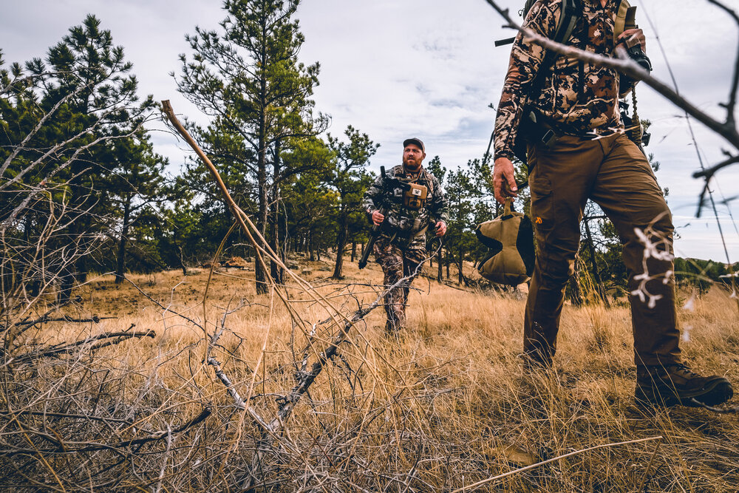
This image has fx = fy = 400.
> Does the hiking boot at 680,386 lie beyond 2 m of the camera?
No
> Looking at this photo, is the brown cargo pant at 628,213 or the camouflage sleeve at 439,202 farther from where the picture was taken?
camouflage sleeve
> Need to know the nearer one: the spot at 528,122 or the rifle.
spot at 528,122
